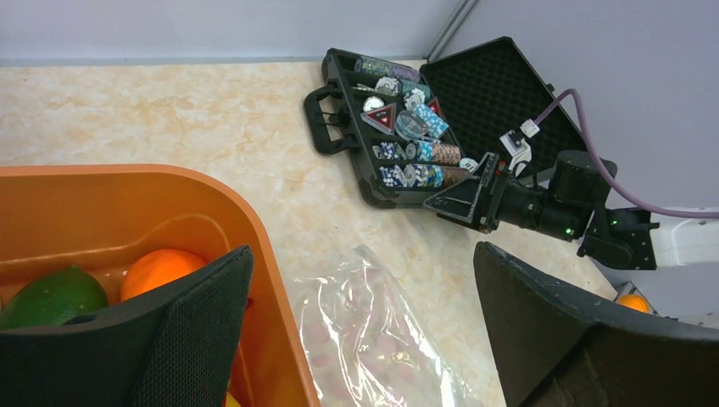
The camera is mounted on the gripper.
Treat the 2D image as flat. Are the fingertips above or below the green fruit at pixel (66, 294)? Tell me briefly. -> In the 2D image, the fingertips are above the green fruit at pixel (66, 294).
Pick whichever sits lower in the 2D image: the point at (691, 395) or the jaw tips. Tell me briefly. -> The point at (691, 395) is lower in the 2D image.
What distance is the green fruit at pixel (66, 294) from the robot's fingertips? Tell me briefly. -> approx 26.3 cm
